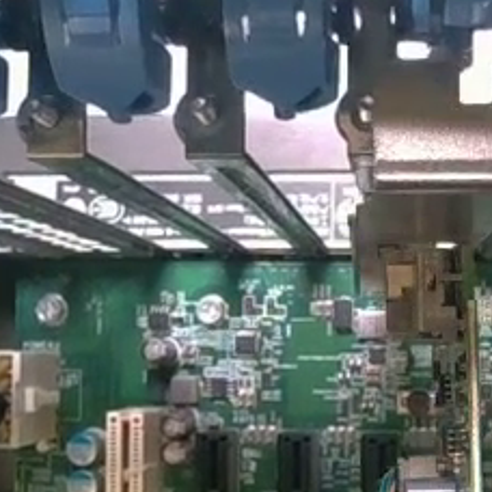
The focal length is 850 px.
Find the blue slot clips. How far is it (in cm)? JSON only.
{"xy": [102, 44], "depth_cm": 9.3}
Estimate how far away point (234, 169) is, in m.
0.114
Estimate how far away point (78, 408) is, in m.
0.217
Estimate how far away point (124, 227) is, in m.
0.177
